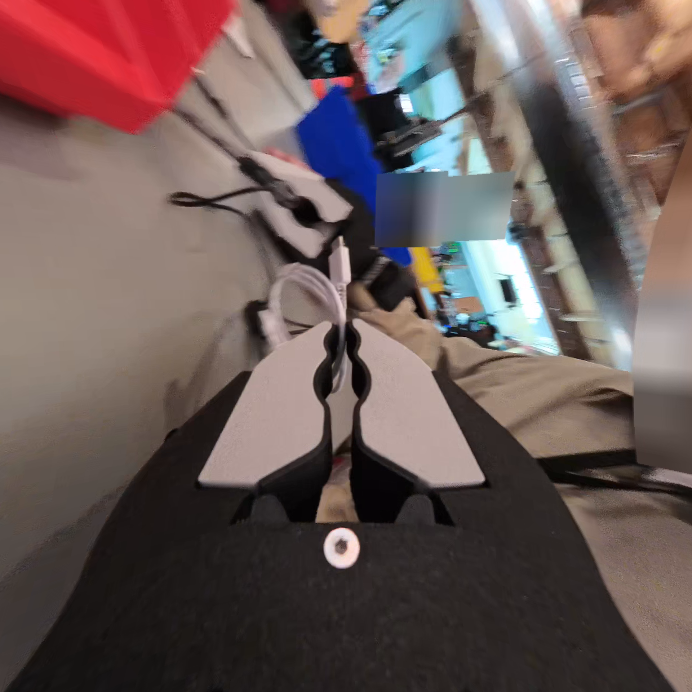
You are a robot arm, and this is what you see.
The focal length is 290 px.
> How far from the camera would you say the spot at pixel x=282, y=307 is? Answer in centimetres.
About 27.7 cm.
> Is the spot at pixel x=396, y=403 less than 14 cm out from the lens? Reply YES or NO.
YES.
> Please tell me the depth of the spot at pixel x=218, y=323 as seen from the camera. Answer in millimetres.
Around 196 mm.
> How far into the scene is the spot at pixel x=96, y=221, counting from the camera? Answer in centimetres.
It's 14.5 cm away.
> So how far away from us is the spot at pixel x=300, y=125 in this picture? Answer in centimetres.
49.9 cm.
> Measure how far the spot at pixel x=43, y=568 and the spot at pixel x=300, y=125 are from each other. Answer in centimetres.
That's roughly 60.7 cm.
